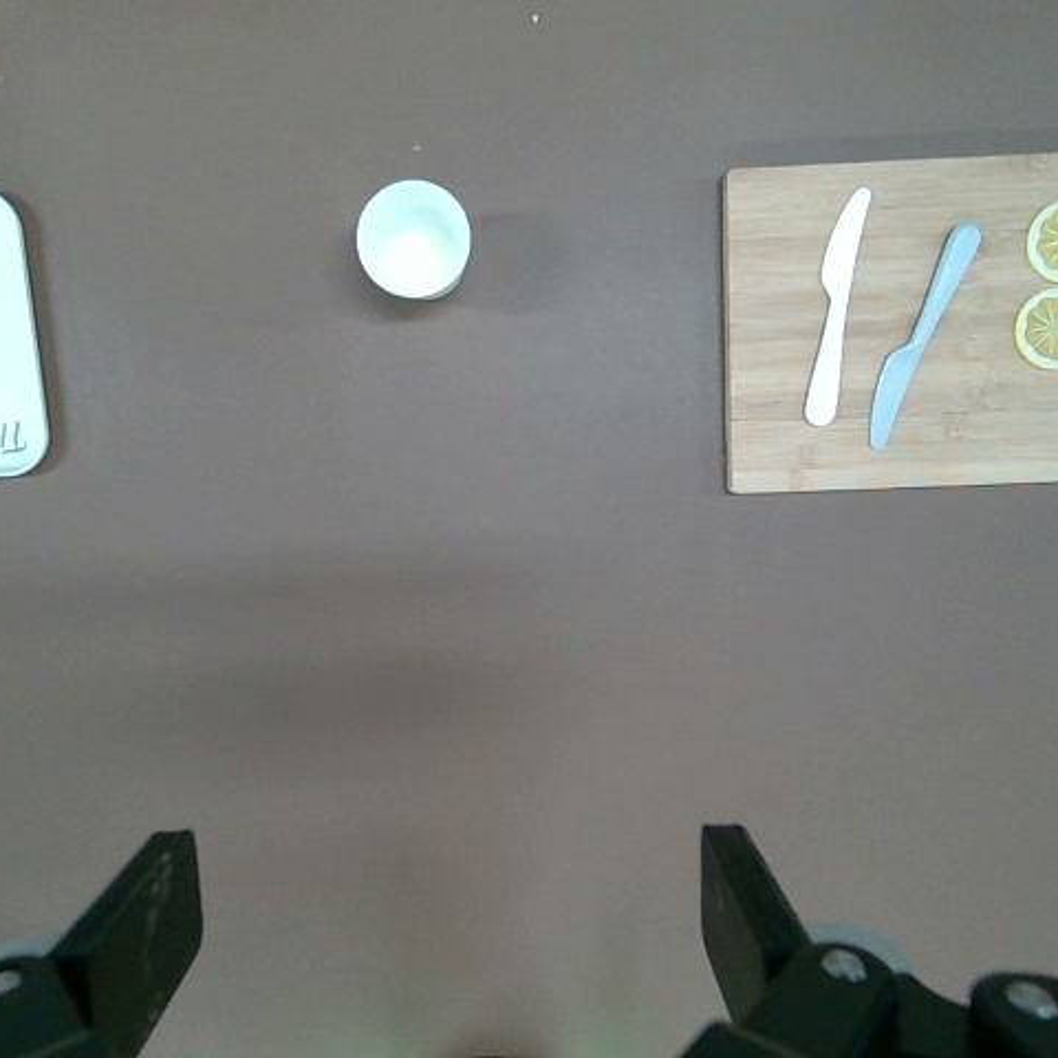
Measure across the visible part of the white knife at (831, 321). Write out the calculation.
Actual size ~ 16.5 cm
Edges: (815, 423), (851, 197)
Size in pixels = sqrt((851 - 815)**2 + (423 - 197)**2) = 229 px
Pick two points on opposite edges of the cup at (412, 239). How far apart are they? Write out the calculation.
Actual size ~ 7.6 cm
Edges: (358, 239), (470, 239)
Size in pixels = 470 - 358 = 112 px
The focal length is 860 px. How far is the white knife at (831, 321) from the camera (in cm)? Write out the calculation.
Distance from the camera = focal length * actual size / size in pixels = 860 * 16.5 / 229 = 62.0 cm
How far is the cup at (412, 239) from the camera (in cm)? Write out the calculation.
Distance from the camera = focal length * actual size / size in pixels = 860 * 7.6 / 112 = 58.4 cm
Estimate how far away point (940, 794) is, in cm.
67.6
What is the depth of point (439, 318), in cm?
64.9
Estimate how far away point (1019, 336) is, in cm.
62.2
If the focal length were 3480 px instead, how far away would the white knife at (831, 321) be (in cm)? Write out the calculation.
Distance from the camera = focal length * actual size / size in pixels = 3480 * 16.5 / 229 = 250.7 cm
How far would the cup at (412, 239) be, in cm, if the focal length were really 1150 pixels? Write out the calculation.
Distance from the camera = focal length * actual size / size in pixels = 1150 * 7.6 / 112 = 78.0 cm
